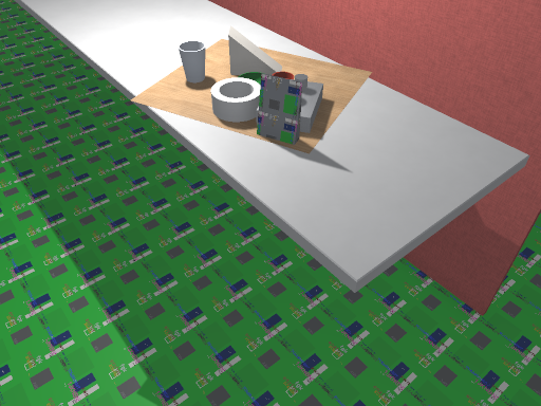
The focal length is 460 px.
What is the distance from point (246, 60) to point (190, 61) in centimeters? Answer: 14
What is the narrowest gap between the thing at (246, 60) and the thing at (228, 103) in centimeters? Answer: 11
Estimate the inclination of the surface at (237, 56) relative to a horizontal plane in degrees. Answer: 90
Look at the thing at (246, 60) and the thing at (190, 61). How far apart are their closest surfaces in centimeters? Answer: 6
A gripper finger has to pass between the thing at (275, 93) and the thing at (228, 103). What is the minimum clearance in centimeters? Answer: 4
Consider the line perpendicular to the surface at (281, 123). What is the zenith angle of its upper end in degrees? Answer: 79
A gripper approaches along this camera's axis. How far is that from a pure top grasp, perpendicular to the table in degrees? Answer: 48
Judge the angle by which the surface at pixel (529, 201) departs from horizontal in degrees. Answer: 90
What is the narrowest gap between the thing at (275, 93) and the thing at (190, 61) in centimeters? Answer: 25
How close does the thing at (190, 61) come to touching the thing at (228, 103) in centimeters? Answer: 10
